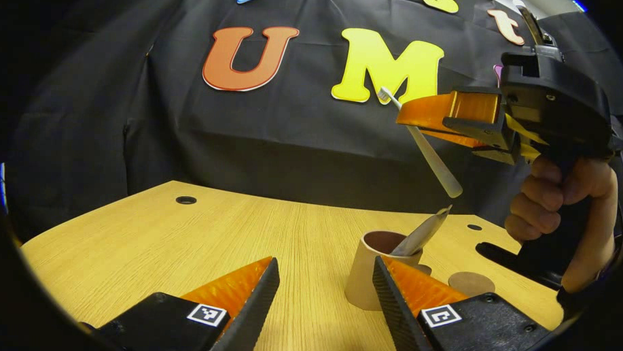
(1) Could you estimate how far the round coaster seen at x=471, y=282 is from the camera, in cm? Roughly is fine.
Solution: around 24 cm
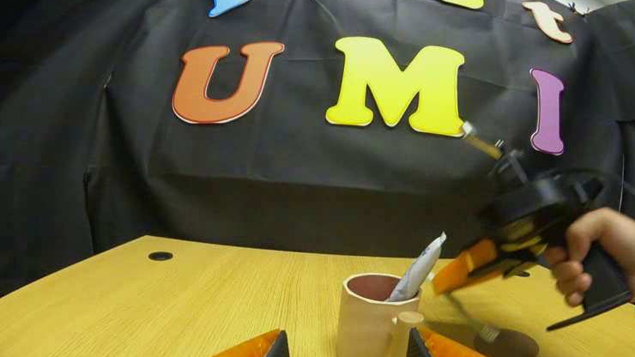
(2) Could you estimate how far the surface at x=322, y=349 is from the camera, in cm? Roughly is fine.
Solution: around 23 cm
